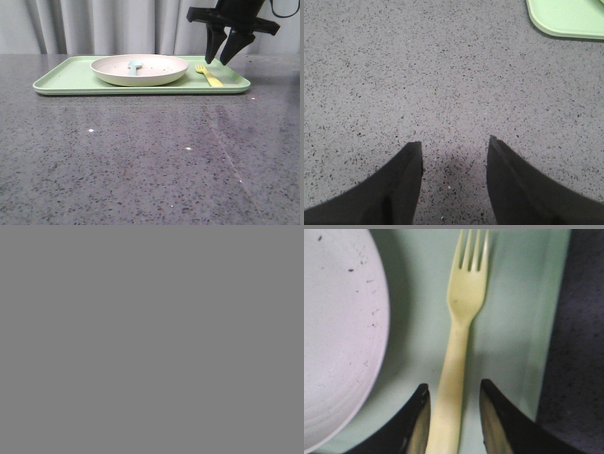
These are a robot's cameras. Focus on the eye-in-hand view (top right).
- So how far away from us is the tray at (566, 20) in this picture?
- 11.9 inches
- I need to know: is the surface at (416, 171) nearer the camera than the surface at (483, 75) is? Answer yes or no.
- Yes
- The surface at (342, 210) and the surface at (316, 203): which of them is farther from the lens?
- The surface at (316, 203)
- ok so the surface at (462, 210) and the surface at (596, 165), which one is further away from the camera in this shot
- The surface at (596, 165)
